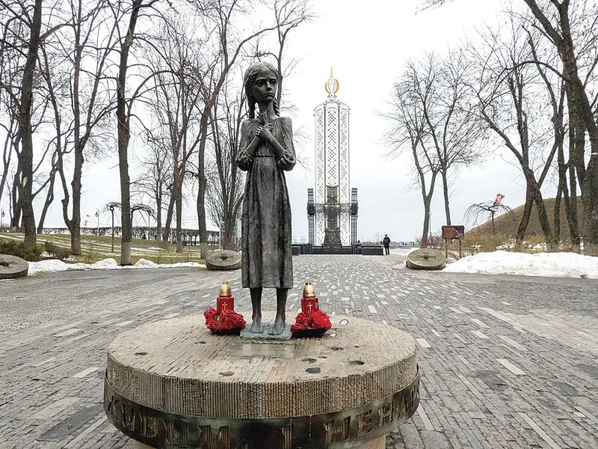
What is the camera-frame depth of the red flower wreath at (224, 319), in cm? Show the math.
Edges: (204, 318), (245, 323)
Actual size parallel to the image plane ≈ 31.2 cm
Size in pixels = √((245 - 204)² + (323 - 318)²) = 41 px
Focal length ≈ 420 px
Distance = focal length · actual size / size in pixels = 420 · 31.2 / 41 = 319.6 cm
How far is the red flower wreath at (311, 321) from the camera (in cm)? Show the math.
Edges: (291, 325), (331, 321)
Actual size parallel to the image plane ≈ 29.2 cm
Size in pixels = √((331 - 291)² + (325 - 321)²) = 40 px
Distance = focal length · actual size / size in pixels = 420 · 29.2 / 40 = 306.6 cm
